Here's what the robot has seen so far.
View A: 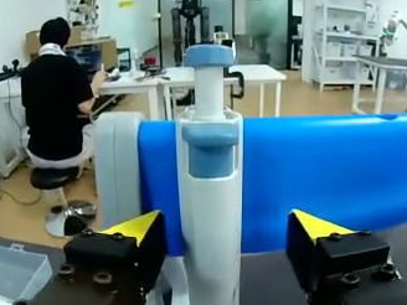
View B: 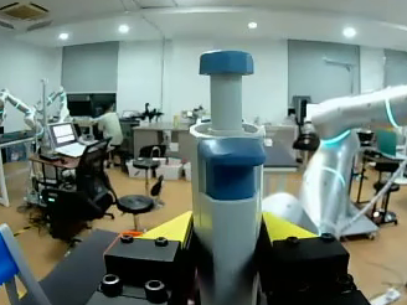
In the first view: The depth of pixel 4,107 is 1.993 meters.
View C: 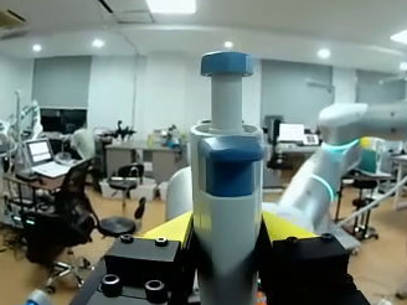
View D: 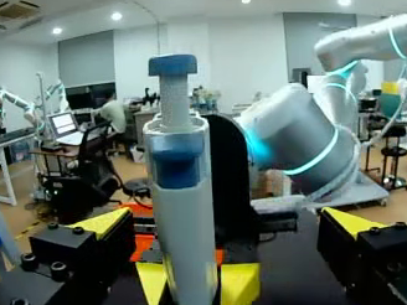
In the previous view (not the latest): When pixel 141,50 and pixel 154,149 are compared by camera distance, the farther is pixel 141,50.
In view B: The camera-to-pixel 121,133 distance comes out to 4.771 meters.
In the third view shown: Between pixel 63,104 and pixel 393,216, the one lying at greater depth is pixel 63,104.
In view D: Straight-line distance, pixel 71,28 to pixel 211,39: 2.960 meters.
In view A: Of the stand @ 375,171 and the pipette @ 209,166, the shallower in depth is the pipette.
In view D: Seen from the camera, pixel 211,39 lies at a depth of 4.930 meters.
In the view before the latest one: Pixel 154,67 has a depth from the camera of 5.041 meters.
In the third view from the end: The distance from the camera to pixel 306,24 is 3.792 meters.
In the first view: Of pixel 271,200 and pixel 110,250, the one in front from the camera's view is pixel 110,250.
